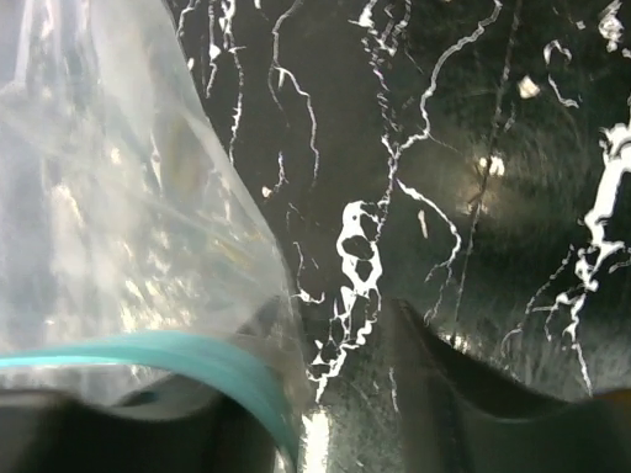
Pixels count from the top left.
> Which would the camera see as farther away: pixel [595, 180] or pixel [280, 254]?
1: pixel [280, 254]
2: pixel [595, 180]
1: pixel [280, 254]
> Which would the camera see as farther away: pixel [376, 154] or pixel [478, 122]?
1: pixel [376, 154]
2: pixel [478, 122]
1: pixel [376, 154]
> Which would the camera see as farther away: pixel [476, 136] or pixel [302, 386]?
1: pixel [302, 386]
2: pixel [476, 136]
1: pixel [302, 386]
